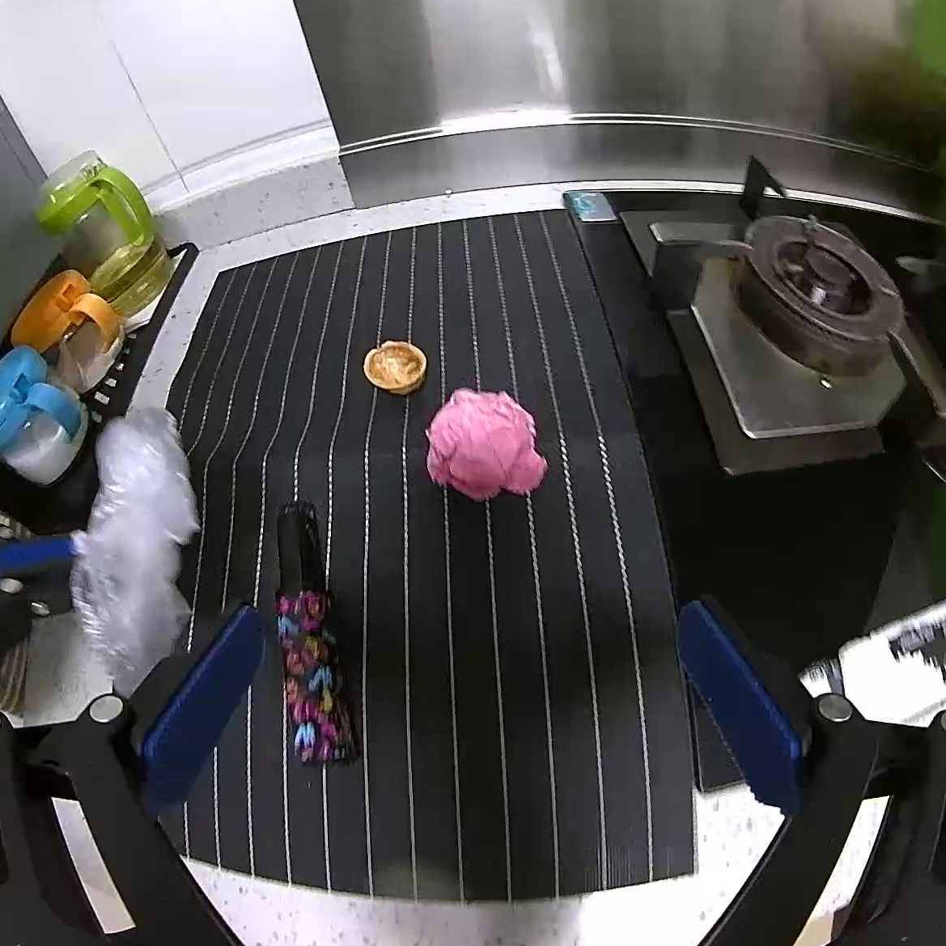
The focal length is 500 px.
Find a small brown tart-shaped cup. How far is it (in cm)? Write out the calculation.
Position in the image: (394, 366)
Endpoints: (363, 368), (426, 368)
Apparent span = 426 − 363 = 63 px
True span ≈ 3.6 cm
Distance from the camera = focal length × true span ÷ apparent span = 500 × 3.6 ÷ 63 = 28.6 cm
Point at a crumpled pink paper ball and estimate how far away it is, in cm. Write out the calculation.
Position in the image: (484, 443)
Endpoints: (427, 444), (536, 444)
Apparent span = 536 − 427 = 109 px
True span ≈ 4.8 cm
Distance from the camera = focal length × true span ÷ apparent span = 500 × 4.8 ÷ 109 = 22.0 cm
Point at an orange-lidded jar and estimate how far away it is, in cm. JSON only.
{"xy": [61, 316], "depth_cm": 27.2}
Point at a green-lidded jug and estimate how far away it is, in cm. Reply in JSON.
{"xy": [103, 232], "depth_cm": 32.9}
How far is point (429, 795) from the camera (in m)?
0.177
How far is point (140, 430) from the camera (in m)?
0.158
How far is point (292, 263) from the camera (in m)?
0.365
